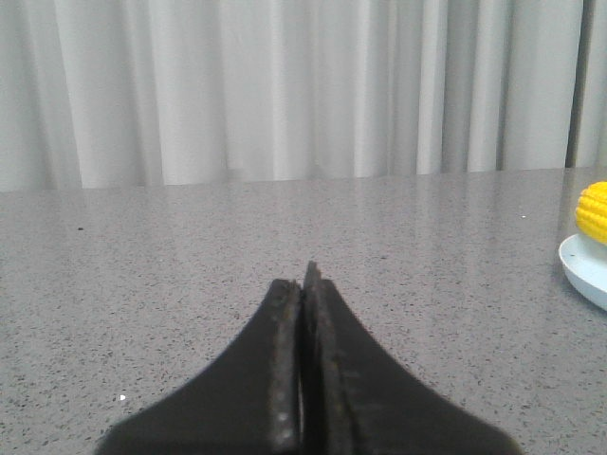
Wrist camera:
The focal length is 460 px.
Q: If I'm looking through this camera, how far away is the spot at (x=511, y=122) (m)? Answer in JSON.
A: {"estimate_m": 0.779}
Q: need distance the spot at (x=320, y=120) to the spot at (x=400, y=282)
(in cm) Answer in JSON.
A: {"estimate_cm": 42.9}
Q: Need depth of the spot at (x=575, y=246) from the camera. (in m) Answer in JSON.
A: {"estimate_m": 0.408}
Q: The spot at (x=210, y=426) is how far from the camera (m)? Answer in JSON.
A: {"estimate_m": 0.058}
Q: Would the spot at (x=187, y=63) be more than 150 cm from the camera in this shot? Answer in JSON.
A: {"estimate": false}
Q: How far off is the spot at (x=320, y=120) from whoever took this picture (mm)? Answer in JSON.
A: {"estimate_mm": 758}
